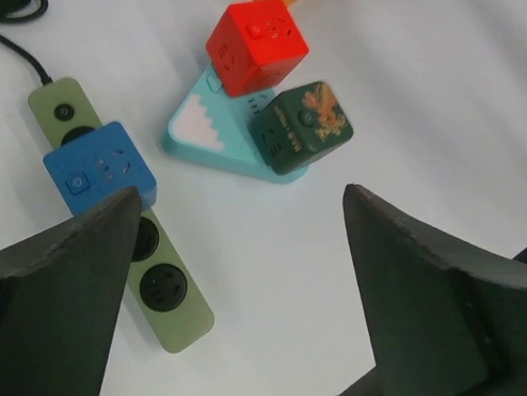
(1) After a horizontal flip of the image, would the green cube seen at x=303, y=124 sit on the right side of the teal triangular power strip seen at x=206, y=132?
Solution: no
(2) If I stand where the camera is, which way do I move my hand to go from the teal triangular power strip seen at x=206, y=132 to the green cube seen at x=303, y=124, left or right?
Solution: right
